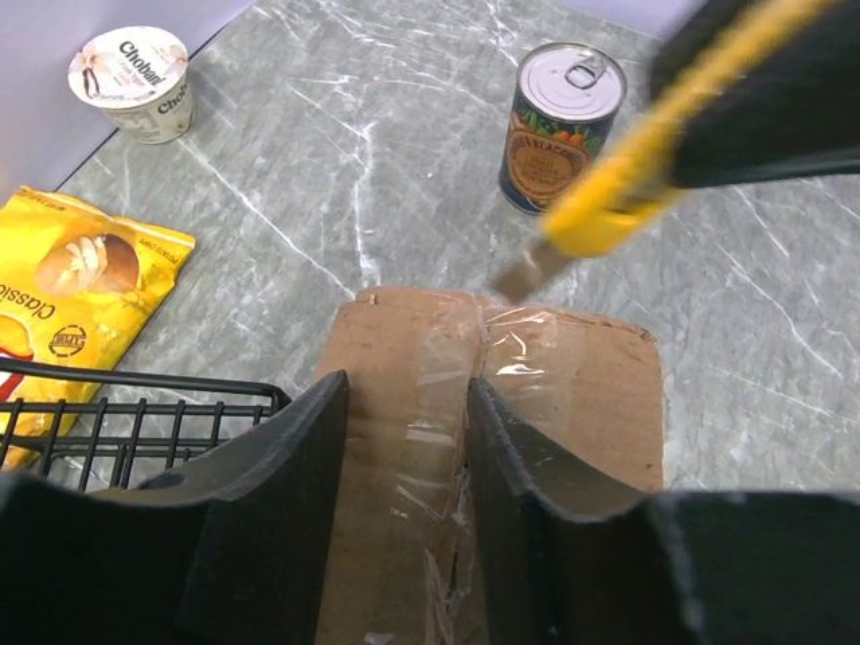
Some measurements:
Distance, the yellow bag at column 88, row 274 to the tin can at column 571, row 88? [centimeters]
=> Approximately 37.3 centimeters.
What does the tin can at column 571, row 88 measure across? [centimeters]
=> Around 6.8 centimeters, I'd say.
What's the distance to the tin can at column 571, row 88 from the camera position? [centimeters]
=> The tin can at column 571, row 88 sits about 35.6 centimeters away.
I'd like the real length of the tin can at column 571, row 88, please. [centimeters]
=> Somewhere around 12.4 centimeters.
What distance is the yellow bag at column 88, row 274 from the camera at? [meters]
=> Depth: 0.387 meters.
